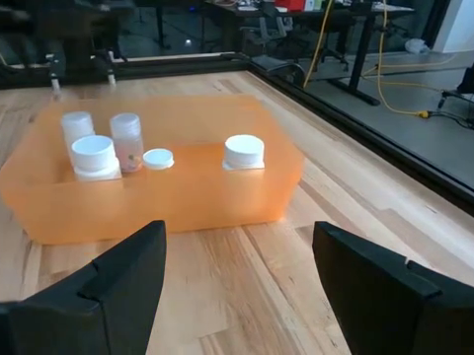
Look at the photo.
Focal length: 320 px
Please say if the white cap at x=159, y=157 is on the left or right of the tool.
1) right
2) left
2
From the wrist camera view, how far is the bottle at x=125, y=121 from the fingertips?
1) 10.4 inches
2) 45.5 inches
3) 17.0 inches
4) 27.8 inches
1
gripper pushed 5 inches where it points... still short of the white cap at x=159, y=157?
1) No
2) Yes
2
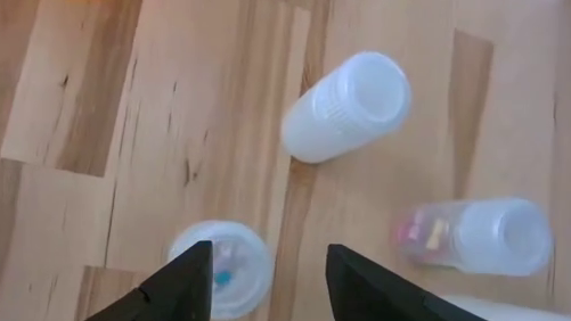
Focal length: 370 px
Please say if the white cap at x=503, y=233 is on the left or right of the tool.
1) right
2) left
1
From the wrist camera view, how far is the bottle at x=353, y=108 from the fingertips?
1) 5.7 inches
2) 2.7 inches
3) 1.3 inches
2
gripper pushed 3 inches where it points... still short of the white cap at x=503, y=233?
1) No
2) Yes
1
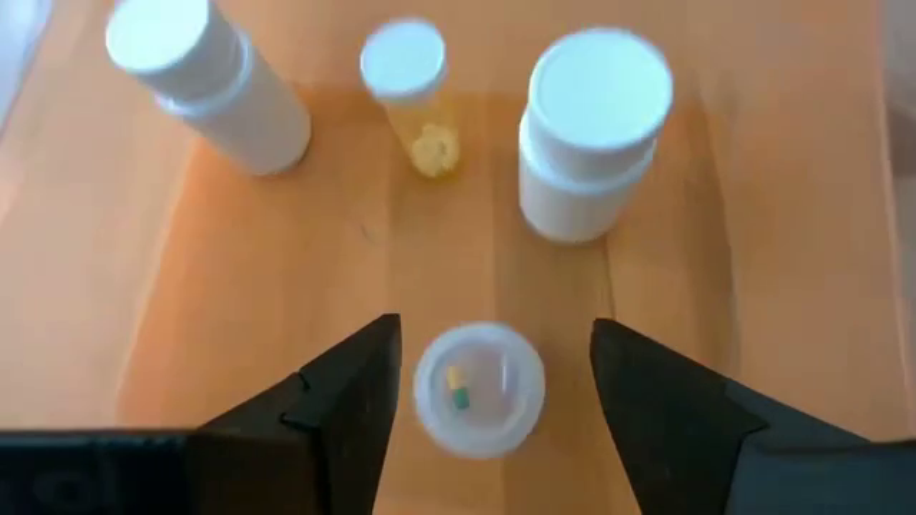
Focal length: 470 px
Please say if the bottle at x=176, y=45 is on the left or right of the tool.
1) left
2) right
1
From the wrist camera view, how far is the white cap at x=402, y=57 from the fingertips?
1) 5.5 inches
2) 3.6 inches
2
gripper pushed 4 inches where it points... still short of the bottle at x=176, y=45?
1) Yes
2) No
2
